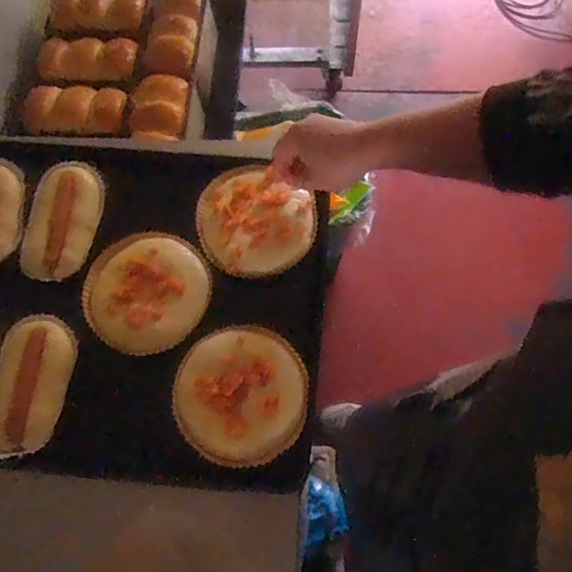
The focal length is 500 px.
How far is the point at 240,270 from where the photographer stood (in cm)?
61.1

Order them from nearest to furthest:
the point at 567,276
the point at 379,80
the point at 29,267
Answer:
the point at 29,267
the point at 567,276
the point at 379,80

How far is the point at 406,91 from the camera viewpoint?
5.966ft

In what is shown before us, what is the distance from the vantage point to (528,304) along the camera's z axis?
1.360 m

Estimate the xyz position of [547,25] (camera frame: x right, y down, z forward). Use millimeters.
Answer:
(1006, -1002, 1935)

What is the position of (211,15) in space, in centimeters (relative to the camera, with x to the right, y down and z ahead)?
(-15.7, -57.2, 106.5)

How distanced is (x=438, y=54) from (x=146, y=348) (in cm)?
173.2

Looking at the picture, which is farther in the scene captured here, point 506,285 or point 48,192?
point 506,285

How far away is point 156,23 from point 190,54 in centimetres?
10.2

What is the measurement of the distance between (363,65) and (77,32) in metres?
1.111

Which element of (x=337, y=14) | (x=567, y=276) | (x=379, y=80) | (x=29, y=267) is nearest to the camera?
(x=29, y=267)

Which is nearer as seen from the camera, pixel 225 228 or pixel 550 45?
pixel 225 228

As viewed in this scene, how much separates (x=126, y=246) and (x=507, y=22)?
189.5 cm

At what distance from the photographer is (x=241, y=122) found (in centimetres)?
124.0

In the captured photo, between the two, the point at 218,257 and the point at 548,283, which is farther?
the point at 548,283

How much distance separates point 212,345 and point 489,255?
3.283 feet

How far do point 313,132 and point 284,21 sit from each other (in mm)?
1688

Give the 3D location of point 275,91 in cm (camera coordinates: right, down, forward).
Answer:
(-2.6, -49.8, 129.2)

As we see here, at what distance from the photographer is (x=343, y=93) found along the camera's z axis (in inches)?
72.69

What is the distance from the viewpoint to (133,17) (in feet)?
3.335

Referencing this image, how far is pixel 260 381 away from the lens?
0.565m

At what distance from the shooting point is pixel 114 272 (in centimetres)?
61.0

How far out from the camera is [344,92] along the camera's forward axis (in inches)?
72.63
